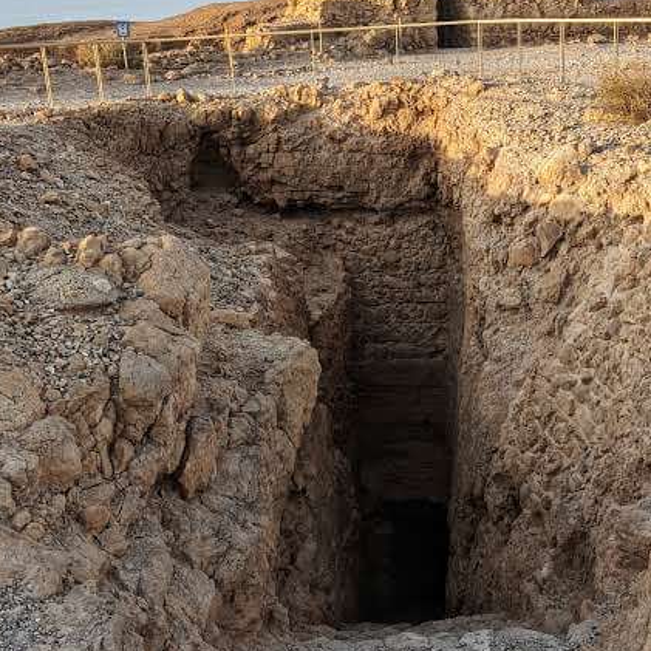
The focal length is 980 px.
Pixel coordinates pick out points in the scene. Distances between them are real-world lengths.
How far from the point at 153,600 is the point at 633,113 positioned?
663cm

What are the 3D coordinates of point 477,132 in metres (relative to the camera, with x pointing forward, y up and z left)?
(10.81, 2.15, -1.69)

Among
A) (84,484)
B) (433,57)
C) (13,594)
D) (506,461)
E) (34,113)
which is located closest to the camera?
(13,594)

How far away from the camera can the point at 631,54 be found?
15193 millimetres

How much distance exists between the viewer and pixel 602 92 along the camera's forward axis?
32.3 feet

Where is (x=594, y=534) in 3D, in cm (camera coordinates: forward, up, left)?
(738, -161, -207)

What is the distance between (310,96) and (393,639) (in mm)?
7736

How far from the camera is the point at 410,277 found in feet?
42.5

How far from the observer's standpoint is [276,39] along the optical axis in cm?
1760

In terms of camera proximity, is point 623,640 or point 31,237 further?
point 31,237

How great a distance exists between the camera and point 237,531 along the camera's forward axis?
6.61 m

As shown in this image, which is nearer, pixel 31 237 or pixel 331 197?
pixel 31 237

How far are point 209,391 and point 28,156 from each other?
3.46 m

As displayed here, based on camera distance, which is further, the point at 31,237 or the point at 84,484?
the point at 31,237

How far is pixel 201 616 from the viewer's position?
591 centimetres

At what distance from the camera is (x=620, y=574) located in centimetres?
647

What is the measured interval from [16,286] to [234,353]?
73.8 inches

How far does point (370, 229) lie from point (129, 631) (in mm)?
8318

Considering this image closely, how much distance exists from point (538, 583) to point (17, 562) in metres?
4.53

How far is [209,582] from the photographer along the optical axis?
6.14m

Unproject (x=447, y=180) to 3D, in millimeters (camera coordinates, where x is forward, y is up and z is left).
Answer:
(11771, 1759, -1481)

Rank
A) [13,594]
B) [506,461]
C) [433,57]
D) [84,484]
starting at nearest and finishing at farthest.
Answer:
[13,594] < [84,484] < [506,461] < [433,57]

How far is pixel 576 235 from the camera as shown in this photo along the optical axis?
8730mm
